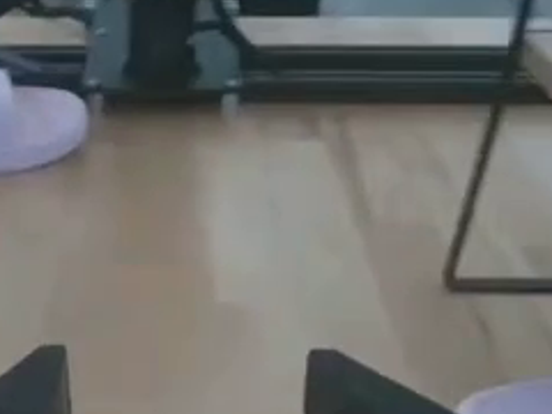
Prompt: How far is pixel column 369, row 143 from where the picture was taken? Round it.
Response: Around 59 centimetres.

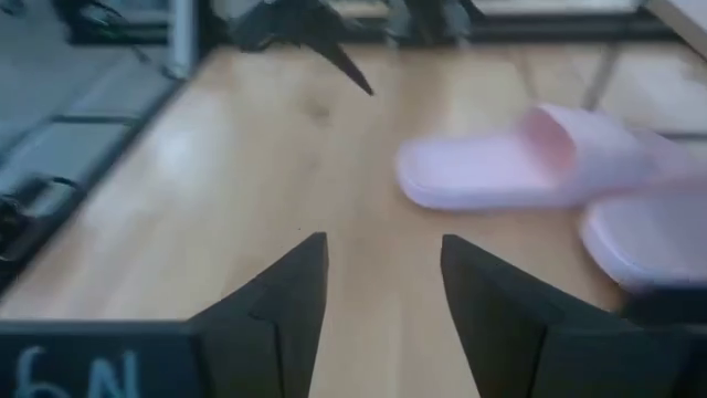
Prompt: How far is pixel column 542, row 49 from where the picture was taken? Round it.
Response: Around 52 centimetres.

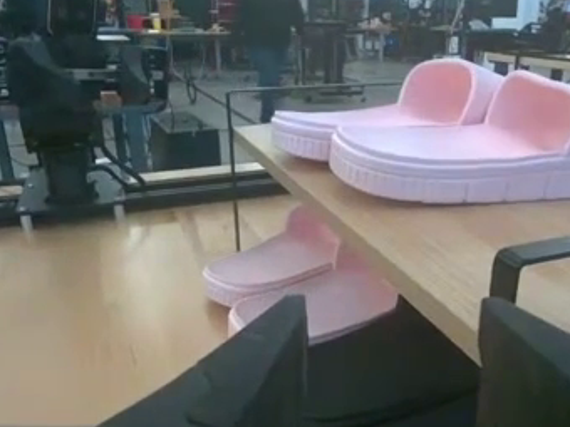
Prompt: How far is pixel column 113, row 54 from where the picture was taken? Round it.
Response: Around 58 centimetres.

